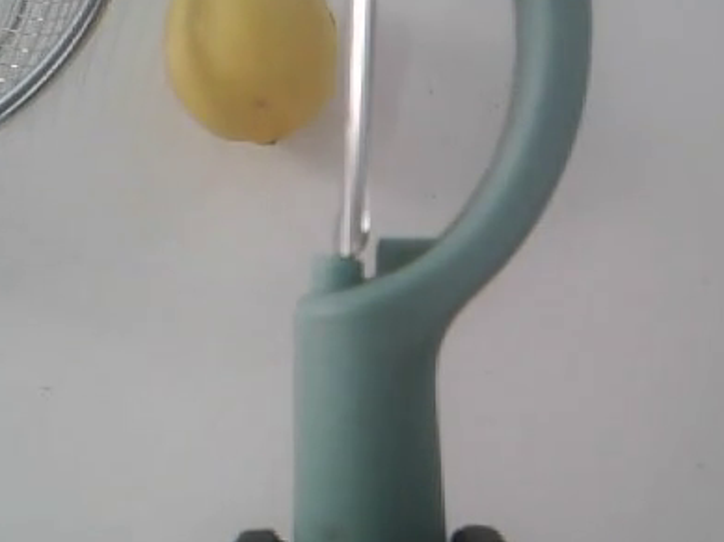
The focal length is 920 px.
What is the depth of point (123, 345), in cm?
32.5
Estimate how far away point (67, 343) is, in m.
0.324
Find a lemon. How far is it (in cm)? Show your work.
Pixel: (250, 23)
Edges: (164, 46), (335, 46)
Size in the image = 335 - 164 = 171 px
True size ≈ 5.4 cm
Distance from the camera = focal length * true size / size in the image = 920 * 5.4 / 171 = 29.1 cm
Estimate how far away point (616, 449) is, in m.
0.332
